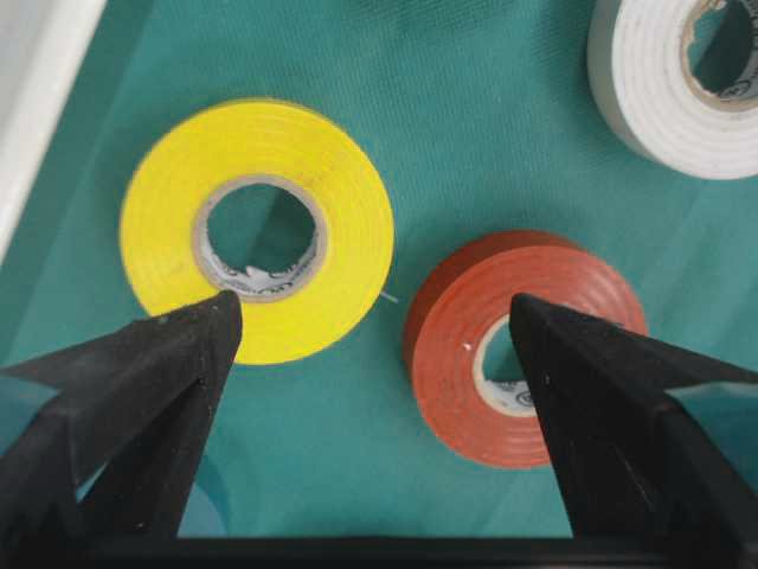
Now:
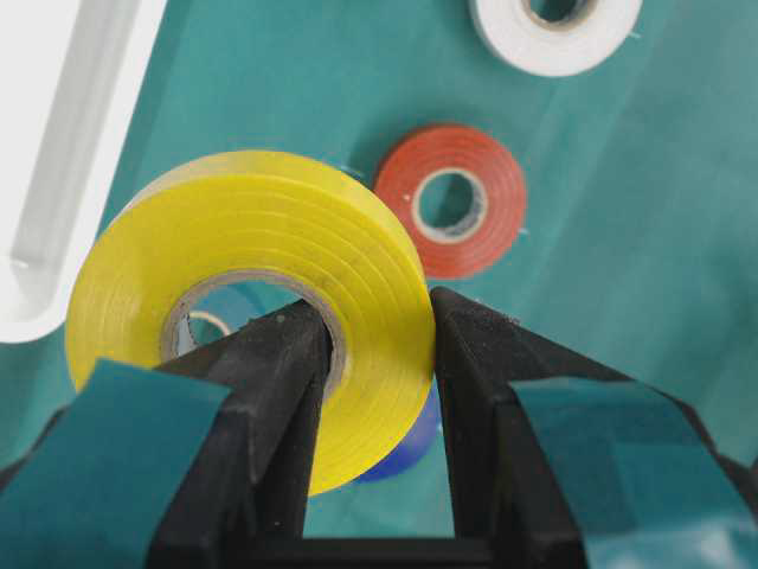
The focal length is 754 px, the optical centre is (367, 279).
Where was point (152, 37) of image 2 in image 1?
[72, 68]
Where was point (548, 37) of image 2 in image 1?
[712, 118]
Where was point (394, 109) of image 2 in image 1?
[456, 206]
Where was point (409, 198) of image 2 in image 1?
[471, 348]
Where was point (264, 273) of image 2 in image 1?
moved
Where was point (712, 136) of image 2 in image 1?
out of view
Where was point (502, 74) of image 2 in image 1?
[624, 165]
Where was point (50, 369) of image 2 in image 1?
out of view
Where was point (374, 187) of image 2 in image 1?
[419, 328]
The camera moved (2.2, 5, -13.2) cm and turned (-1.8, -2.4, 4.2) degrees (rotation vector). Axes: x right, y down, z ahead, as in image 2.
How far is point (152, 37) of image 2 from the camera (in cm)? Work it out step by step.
In image 1: (72, 68)
Lens distortion: small
Without the rotation = (72, 68) rotated by (1.8, 2.4, -4.2) degrees = (90, 67)
Shift in x = 90 - 152 = -62 px
Pixels from centre = 90 - 367 = -277 px
Depth = (focal length * move right - pixels from centre * move ahead) / shift = (754 * 2.2 - (-277) * (-13.2)) / (-62) = (1658.8 - 3656.4) / (-62) = -1997.6 / (-62) = 32.2 cm
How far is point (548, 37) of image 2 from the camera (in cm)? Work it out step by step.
In image 1: (712, 118)
Lens distortion: small
Without the rotation = (712, 118) rotated by (1.8, 2.4, -4.2) degrees = (740, 63)
Shift in x = 740 - 548 = 192 px
Pixels from centre = 740 - 367 = 373 px
Depth = (focal length * move right - pixels from centre * move ahead) / shift = (754 * 2.2 - 373 * (-13.2)) / 192 = (1658.8 - (-4923.6)) / 192 = 6582.4 / 192 = 34.3 cm
